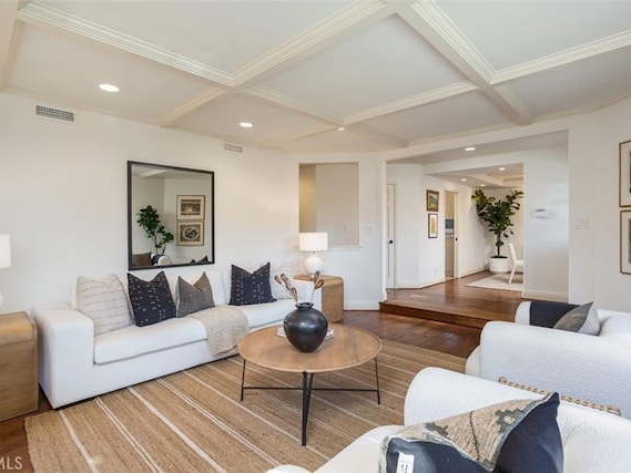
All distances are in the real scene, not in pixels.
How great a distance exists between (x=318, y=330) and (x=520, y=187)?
847 centimetres

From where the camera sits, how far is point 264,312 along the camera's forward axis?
11.7 feet

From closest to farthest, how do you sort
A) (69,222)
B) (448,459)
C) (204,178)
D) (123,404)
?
(448,459) < (123,404) < (69,222) < (204,178)

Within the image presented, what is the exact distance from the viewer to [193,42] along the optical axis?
2.26 m

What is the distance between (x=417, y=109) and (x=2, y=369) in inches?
156

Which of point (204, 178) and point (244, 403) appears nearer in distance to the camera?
point (244, 403)

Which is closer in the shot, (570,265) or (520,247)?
(570,265)

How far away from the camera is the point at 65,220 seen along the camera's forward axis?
10.6 ft

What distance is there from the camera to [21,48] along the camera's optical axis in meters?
2.29

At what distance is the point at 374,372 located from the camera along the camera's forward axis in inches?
119

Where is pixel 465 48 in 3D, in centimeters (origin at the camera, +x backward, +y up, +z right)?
(-228, 127, 101)

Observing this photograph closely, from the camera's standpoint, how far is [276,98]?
10.1 ft

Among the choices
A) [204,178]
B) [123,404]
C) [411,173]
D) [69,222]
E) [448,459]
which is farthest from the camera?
[411,173]

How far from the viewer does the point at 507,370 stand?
184 centimetres

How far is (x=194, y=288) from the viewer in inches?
135

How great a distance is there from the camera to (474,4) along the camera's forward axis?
1888 mm

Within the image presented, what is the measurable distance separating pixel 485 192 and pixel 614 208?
6193 millimetres

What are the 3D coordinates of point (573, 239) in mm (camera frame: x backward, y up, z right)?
(-3761, -36, 2865)

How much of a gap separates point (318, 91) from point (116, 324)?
2.65 metres

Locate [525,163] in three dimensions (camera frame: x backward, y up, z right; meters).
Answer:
(-5.88, 1.27, 3.64)

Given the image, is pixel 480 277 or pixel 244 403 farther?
pixel 480 277

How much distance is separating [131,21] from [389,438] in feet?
8.20

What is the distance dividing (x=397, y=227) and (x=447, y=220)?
211 centimetres
